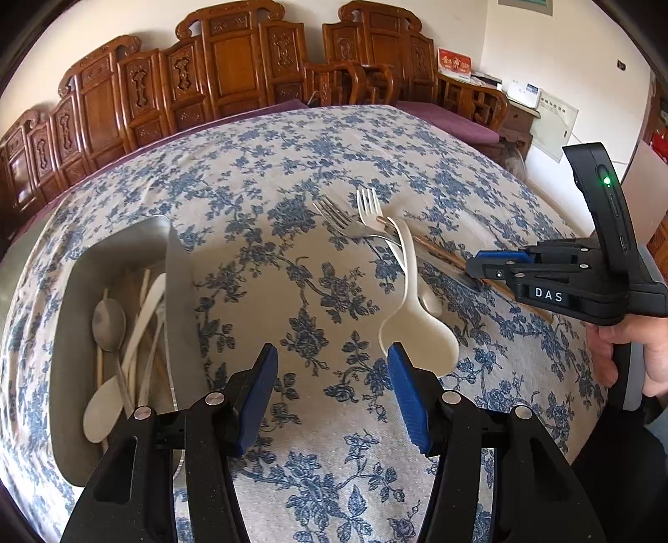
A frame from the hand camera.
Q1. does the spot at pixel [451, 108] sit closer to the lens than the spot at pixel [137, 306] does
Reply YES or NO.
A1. NO

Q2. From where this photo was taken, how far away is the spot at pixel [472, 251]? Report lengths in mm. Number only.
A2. 238

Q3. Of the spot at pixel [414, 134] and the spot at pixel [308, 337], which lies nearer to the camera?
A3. spot at pixel [308, 337]

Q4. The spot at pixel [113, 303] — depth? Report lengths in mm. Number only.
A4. 171

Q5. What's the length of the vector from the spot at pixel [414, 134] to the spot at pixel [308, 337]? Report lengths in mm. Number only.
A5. 484

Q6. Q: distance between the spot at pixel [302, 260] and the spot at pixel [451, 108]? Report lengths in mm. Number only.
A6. 1524

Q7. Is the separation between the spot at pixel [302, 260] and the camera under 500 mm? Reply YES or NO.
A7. YES

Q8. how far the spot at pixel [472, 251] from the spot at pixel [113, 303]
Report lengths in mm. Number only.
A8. 357

